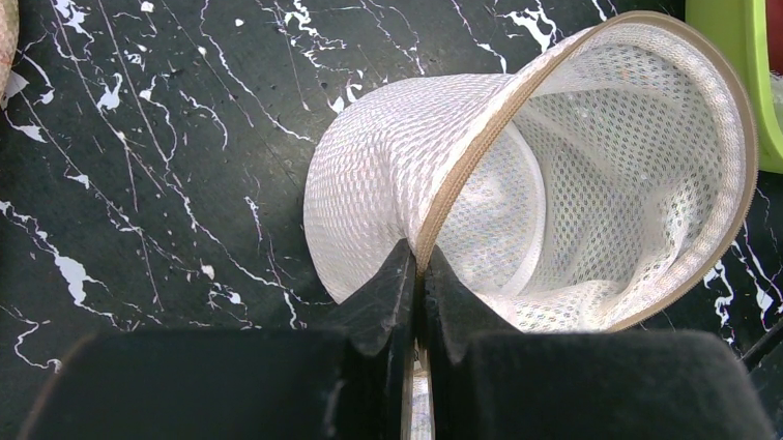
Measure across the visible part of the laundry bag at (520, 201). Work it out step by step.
Actual span ≈ 21.8 cm
Edges: (314, 262), (754, 132)
Span in pixels = √((754 - 314)² + (262 - 132)²) = 459 px
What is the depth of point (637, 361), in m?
0.032
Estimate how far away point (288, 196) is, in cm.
26.9
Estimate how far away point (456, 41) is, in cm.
29.3
